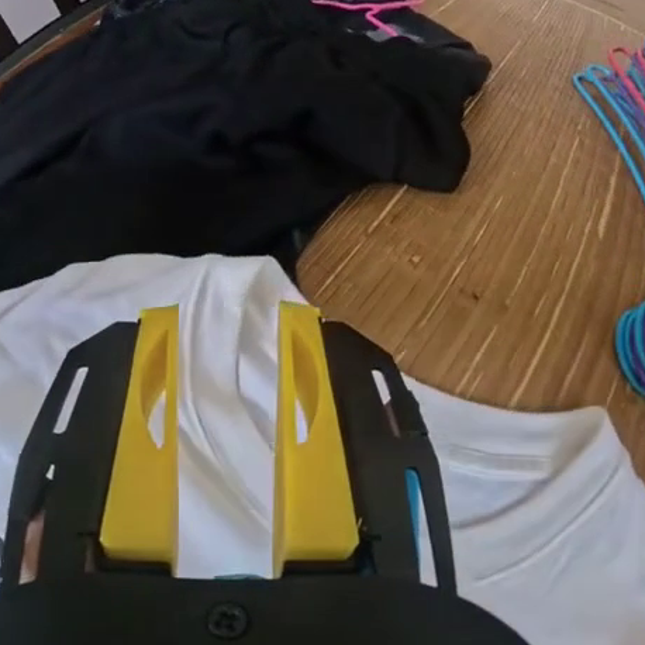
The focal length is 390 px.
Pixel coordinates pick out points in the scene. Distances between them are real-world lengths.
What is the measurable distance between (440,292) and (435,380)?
0.187 ft

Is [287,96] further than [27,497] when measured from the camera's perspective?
Yes

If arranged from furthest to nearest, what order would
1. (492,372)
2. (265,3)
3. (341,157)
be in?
(265,3)
(341,157)
(492,372)

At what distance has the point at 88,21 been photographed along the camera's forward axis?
1889 millimetres

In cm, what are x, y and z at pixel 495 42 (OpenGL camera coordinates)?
(22.9, 32.8, -39.3)

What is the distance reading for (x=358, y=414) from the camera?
0.086 meters

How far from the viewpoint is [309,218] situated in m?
0.256

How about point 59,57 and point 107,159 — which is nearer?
point 107,159

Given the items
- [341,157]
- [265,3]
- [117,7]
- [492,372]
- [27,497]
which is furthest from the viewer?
[117,7]

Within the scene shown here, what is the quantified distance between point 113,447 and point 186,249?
0.650 feet

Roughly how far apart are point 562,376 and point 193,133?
309 millimetres

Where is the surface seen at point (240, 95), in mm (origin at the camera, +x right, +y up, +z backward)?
(-55, 170, -261)

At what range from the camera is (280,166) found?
253mm

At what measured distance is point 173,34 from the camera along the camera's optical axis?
0.399 m

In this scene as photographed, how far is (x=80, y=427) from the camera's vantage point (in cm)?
6.9

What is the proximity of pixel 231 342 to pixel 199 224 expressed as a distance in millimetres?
95

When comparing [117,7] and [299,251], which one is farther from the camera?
[117,7]

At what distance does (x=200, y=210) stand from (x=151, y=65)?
0.273 m

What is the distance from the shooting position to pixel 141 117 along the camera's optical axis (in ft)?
0.960

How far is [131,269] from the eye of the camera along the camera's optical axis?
0.729 feet

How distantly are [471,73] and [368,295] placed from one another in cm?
23.4

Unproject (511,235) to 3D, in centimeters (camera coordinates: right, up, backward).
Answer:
(13.5, 5.9, -26.2)

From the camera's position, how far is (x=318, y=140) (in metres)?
0.252
